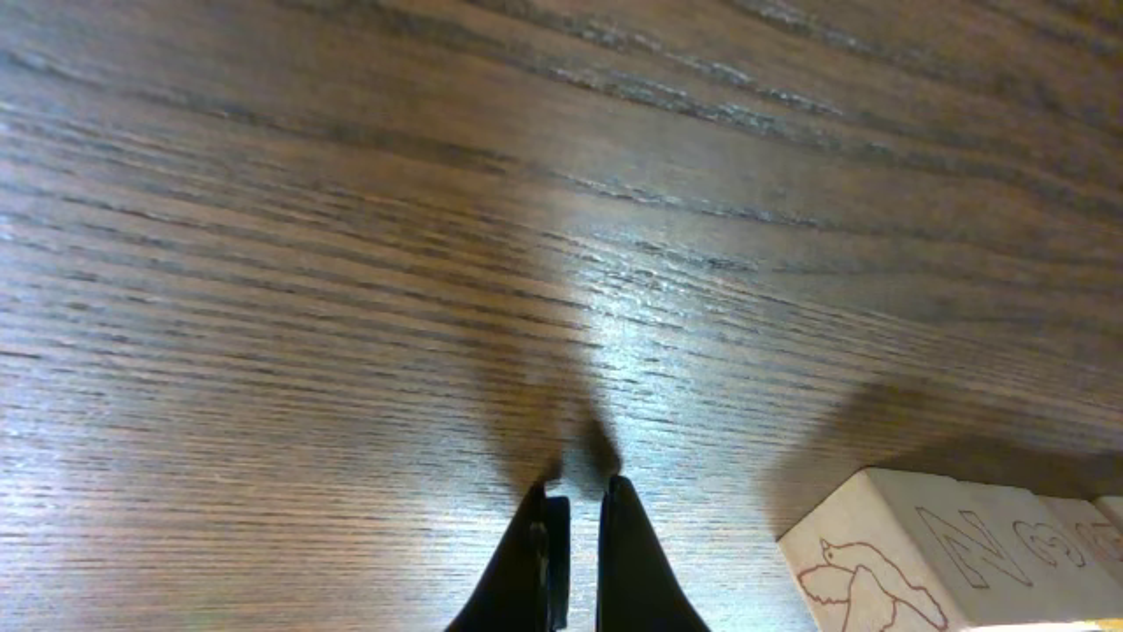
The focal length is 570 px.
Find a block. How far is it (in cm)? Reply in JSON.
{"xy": [909, 555], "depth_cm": 9.9}
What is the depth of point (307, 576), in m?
0.098
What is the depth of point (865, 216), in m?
0.071
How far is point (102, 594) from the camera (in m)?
0.090
